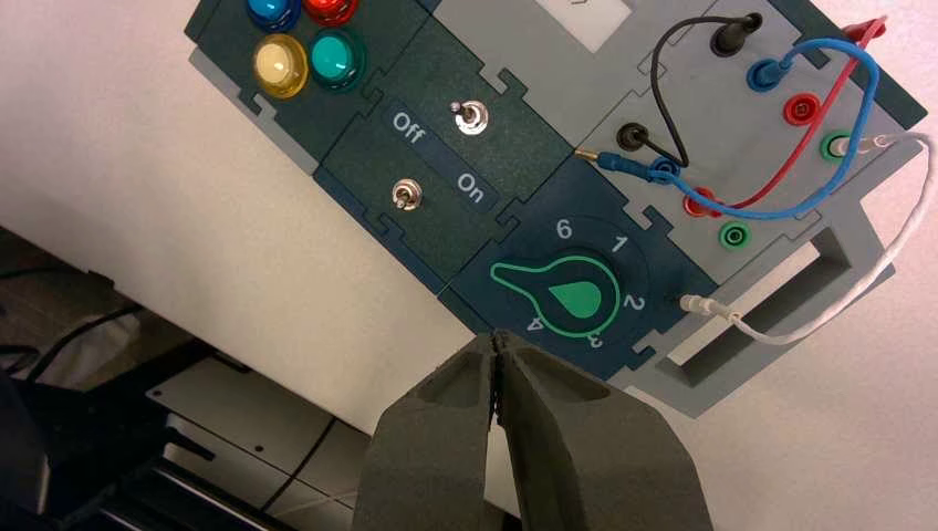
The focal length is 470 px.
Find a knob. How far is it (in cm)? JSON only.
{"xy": [569, 292], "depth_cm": 23.5}
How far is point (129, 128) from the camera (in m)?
0.394
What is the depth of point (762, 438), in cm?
33.0
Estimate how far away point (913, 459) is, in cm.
31.0
